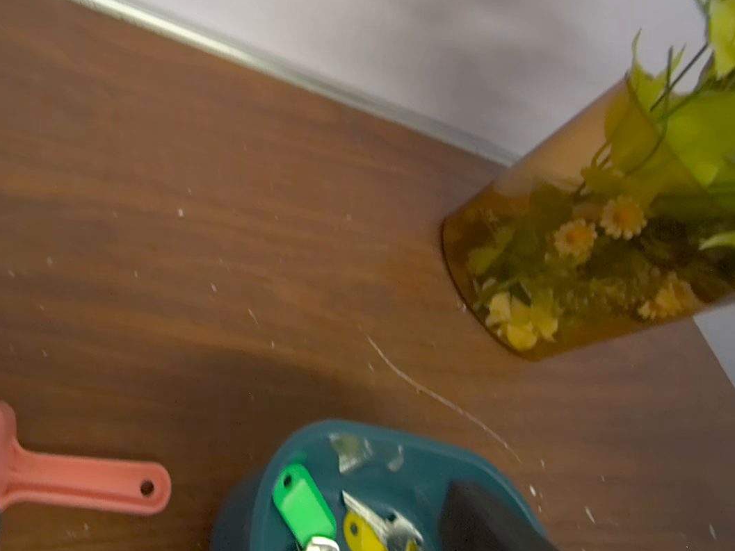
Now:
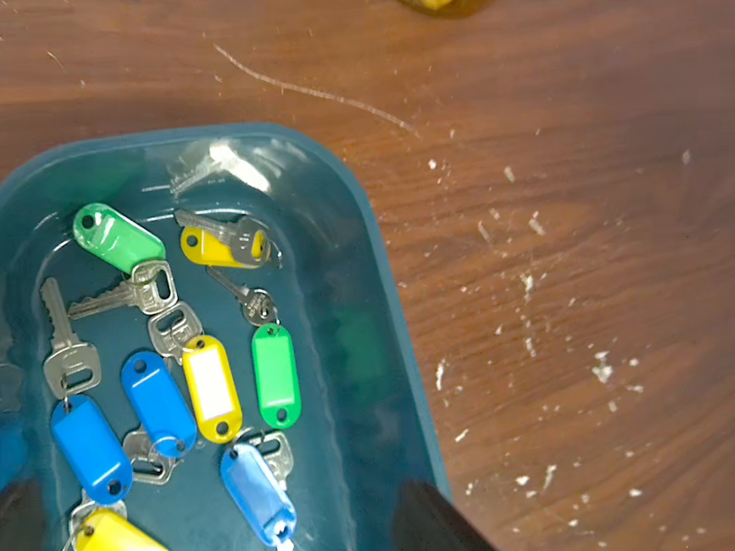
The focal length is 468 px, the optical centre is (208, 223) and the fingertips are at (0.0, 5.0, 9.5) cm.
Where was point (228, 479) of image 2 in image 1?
out of view
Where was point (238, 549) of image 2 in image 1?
out of view
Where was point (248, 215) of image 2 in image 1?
[403, 519]
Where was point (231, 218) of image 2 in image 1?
[387, 516]
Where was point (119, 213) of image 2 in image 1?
[312, 481]
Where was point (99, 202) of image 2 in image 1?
[302, 465]
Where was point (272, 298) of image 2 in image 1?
out of view
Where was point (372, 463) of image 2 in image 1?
out of view
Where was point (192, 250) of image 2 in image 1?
[353, 539]
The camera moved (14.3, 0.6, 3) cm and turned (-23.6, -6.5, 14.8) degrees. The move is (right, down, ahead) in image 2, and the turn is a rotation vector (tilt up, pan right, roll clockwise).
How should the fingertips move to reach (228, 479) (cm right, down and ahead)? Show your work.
In image 1: out of view, so can't triangulate
Estimated depth ≈ 22.2 cm
Right of the camera ≈ 0.9 cm
Down from the camera ≈ 11.3 cm
Offset = (right, down, depth) - fingertips = (0.9, 11.3, 22.2) - (0.0, 5.0, 9.5) = (0.9, 6.3, 12.7) cm
Would closing now pinch that exact spot? no
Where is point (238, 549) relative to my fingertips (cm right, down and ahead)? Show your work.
In image 1: out of view, so can't triangulate
Estimated depth ≈ 22.0 cm
Right of the camera ≈ 1.4 cm
Down from the camera ≈ 14.2 cm
Offset = (right, down, depth) - fingertips = (1.4, 14.2, 22.0) - (0.0, 5.0, 9.5) = (1.4, 9.2, 12.5) cm
Would closing now pinch that exact spot? no
